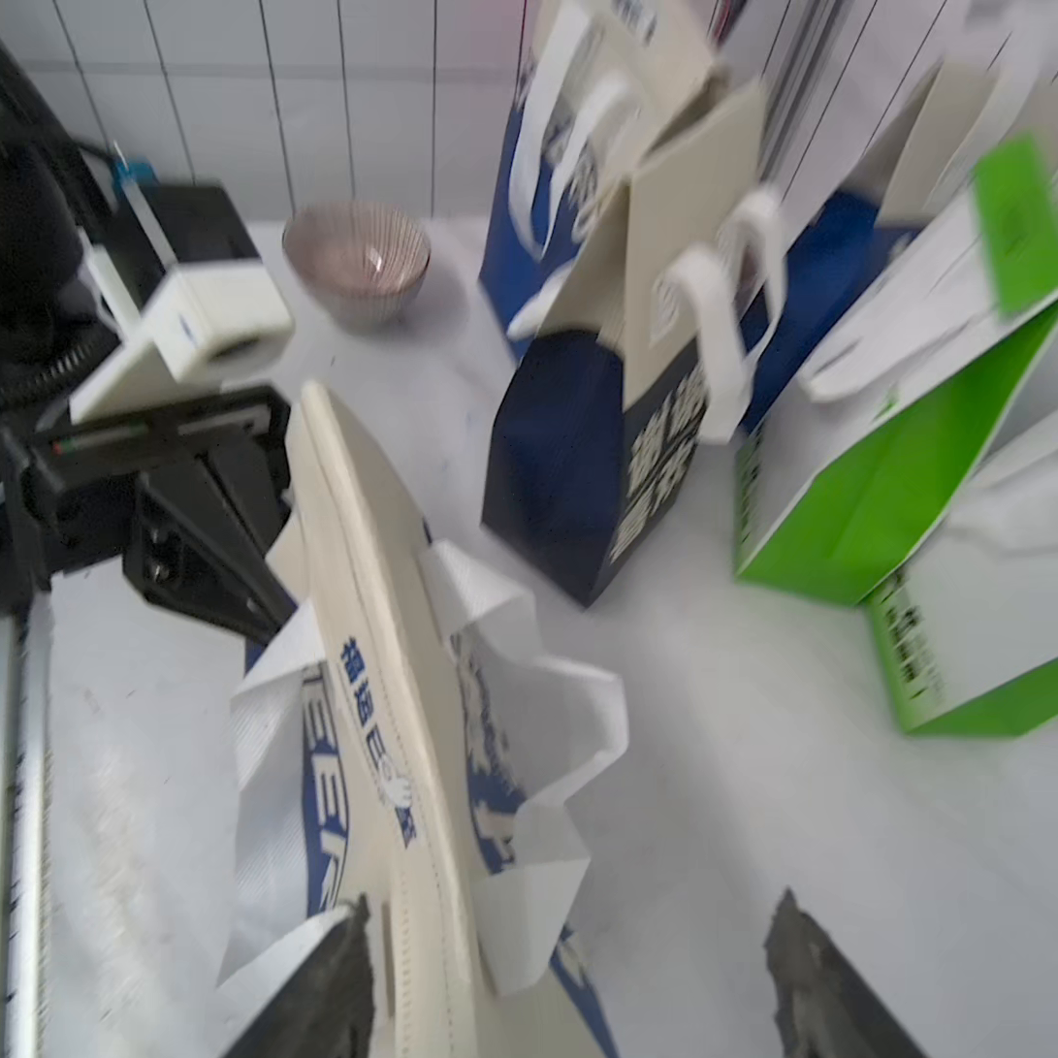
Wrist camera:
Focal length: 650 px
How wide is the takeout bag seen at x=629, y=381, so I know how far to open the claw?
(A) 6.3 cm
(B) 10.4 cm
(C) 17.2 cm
B
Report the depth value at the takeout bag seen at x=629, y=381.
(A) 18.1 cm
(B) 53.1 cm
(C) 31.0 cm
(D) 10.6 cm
C
